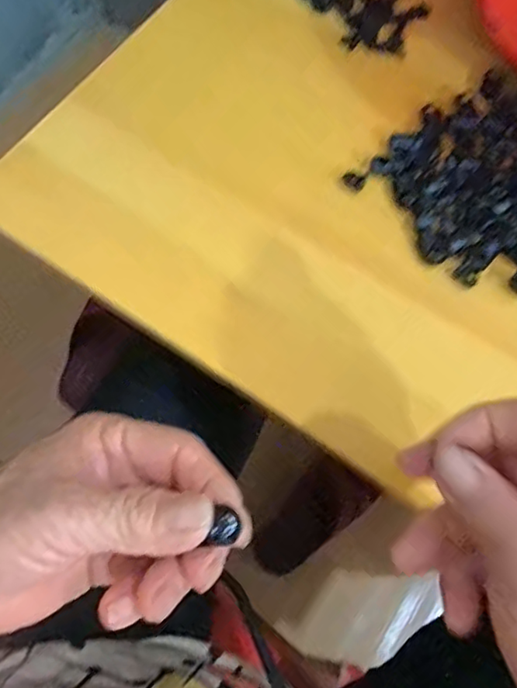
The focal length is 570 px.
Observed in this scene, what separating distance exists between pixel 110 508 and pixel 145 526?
0.014 m

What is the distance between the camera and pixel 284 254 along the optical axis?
342 mm

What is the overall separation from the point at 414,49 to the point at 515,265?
177 mm

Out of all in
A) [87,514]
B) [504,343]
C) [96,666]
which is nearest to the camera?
[87,514]

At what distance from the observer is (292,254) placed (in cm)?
34.2

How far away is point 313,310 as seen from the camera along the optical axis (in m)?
0.334

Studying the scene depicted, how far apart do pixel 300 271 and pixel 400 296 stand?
61mm

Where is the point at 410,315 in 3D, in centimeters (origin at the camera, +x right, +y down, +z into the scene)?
(8.8, -1.7, 33.0)

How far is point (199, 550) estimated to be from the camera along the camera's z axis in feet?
0.684

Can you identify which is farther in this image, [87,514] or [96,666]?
[96,666]

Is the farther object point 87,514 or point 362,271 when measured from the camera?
point 362,271

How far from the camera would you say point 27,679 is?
0.284m

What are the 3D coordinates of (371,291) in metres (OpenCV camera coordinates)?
(0.066, -0.031, 0.334)

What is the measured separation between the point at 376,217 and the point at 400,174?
0.107ft

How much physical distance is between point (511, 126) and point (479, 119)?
2.1 cm

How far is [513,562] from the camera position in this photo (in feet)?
0.615

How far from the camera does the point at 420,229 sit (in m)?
0.339

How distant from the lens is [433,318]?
1.082ft

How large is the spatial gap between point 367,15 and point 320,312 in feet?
0.761

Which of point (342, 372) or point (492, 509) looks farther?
point (342, 372)

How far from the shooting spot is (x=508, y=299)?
331 mm

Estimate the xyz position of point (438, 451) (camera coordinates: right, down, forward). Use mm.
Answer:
(69, 41, 219)

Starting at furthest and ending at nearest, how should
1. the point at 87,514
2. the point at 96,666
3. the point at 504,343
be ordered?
the point at 504,343, the point at 96,666, the point at 87,514
